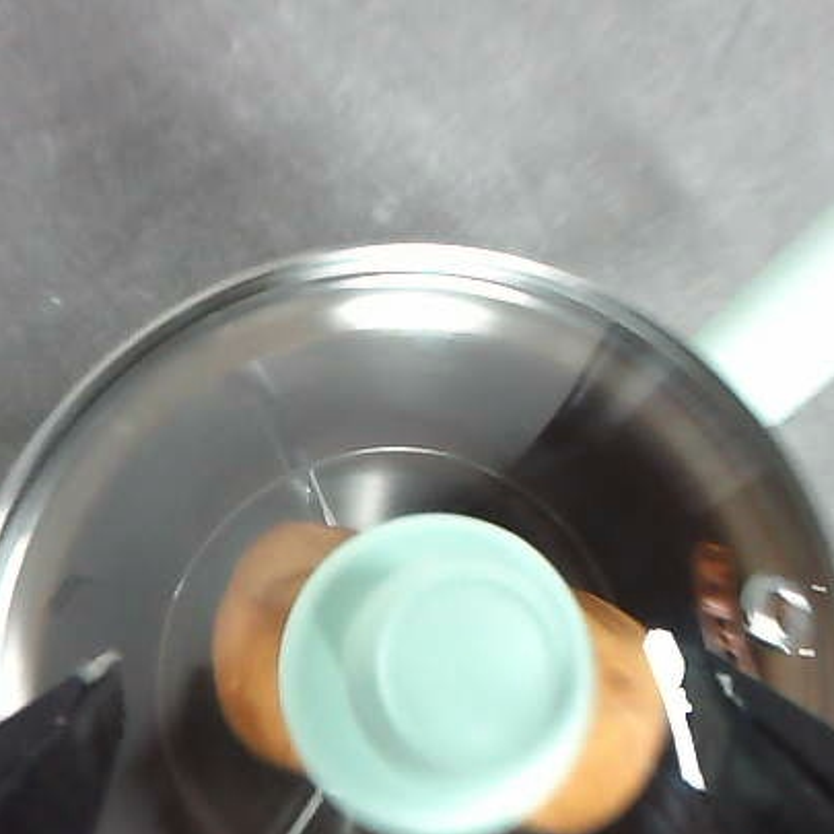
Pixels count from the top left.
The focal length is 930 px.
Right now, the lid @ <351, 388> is 3.6 inches from the gripper tips.
